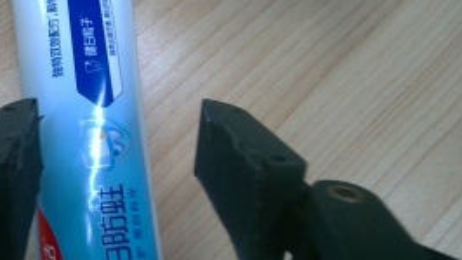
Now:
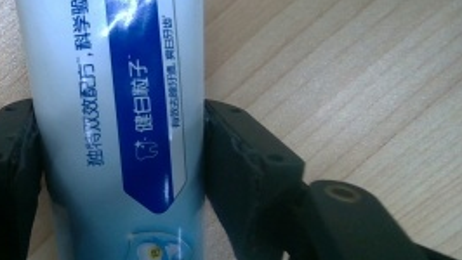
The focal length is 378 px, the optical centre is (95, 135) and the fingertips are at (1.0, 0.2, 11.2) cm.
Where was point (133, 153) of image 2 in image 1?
[84, 68]
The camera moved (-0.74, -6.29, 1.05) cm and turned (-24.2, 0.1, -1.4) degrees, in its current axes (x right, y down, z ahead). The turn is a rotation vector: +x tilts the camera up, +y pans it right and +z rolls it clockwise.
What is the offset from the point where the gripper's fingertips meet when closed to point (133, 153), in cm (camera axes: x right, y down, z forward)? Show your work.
Match in image 1: (84, 68)
Lens distortion: small
With the camera's turn undone = (84, 68) rotated by (24.2, -0.1, 1.4) degrees = (85, -123)
Parallax in y = -123 − 153 = -276 px
Pixels from centre = -123 − 135 = -258 px
Depth = (focal length × move down − pixels from centre × move ahead) / parallax = (378 × (-6.29) − (-258) × 1.05) / (-276) = (-2377.62 − (-270.9)) / (-276) = -2106.72 / (-276) = 7.6 cm
Right of the camera = (x − centre x) × depth / focal length = (133 − 95) × 7.6 / 378 = 0.8 cm
Down from the camera = (y − centre y) × depth / focal length = (153 − 135) × 7.6 / 378 = 0.4 cm
Offset = (right, down, depth) − fingertips = (0.8, 0.4, 7.6) − (1.0, 0.2, 11.2) = (-0.2, 0.2, -3.6) cm
Is that point where the fingertips would close? maybe
